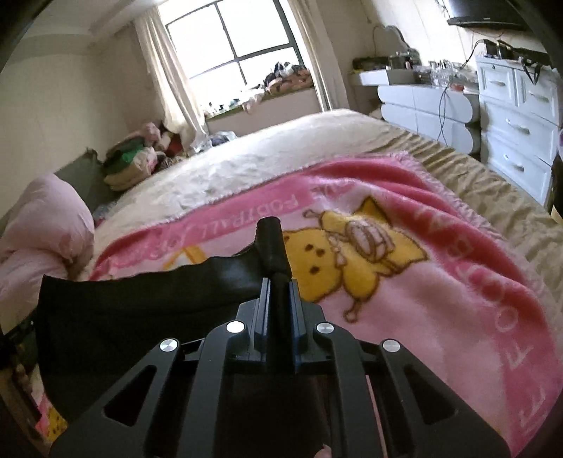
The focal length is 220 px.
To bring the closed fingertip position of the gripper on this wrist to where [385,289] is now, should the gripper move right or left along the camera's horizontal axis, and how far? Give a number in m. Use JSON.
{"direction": "right", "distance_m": 0.120}

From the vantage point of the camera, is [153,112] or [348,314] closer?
[348,314]

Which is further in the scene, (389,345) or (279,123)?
(279,123)

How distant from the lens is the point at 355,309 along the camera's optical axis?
220 millimetres

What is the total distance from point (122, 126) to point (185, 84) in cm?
107.6

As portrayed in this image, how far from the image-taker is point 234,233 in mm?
427

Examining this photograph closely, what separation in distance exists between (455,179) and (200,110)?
2.682 m

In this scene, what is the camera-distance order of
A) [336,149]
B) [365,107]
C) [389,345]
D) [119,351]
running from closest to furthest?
1. [389,345]
2. [119,351]
3. [336,149]
4. [365,107]

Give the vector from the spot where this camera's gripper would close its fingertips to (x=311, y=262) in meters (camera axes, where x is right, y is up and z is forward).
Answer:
(0.043, -0.006, 0.169)

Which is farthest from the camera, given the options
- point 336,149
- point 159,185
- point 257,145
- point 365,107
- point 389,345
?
point 365,107

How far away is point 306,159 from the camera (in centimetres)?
64.4

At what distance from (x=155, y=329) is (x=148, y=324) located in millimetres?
11

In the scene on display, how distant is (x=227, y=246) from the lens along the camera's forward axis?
0.401m

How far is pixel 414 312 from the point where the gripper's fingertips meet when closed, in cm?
15.6

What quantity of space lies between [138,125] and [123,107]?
0.414 m

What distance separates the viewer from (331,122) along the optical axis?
98.3 cm

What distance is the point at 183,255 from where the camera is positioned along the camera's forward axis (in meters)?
0.425

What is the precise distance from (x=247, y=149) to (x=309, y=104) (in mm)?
1731

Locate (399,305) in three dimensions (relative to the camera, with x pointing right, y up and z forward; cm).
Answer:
(12.8, -7.9, 19.7)

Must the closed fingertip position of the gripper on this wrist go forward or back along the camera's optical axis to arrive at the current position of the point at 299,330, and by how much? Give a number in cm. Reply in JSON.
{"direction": "back", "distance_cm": 5.7}

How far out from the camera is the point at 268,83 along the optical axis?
86.75 inches

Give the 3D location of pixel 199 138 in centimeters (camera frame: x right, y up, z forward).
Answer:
(-93.3, 108.5, 221.9)

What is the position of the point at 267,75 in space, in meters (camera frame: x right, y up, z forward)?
(-0.154, 1.918, 2.155)

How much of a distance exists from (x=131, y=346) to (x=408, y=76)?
7.296 ft

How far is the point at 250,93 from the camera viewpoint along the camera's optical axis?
87.93 inches

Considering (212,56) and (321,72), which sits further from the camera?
(212,56)

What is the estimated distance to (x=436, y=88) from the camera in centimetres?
86.7
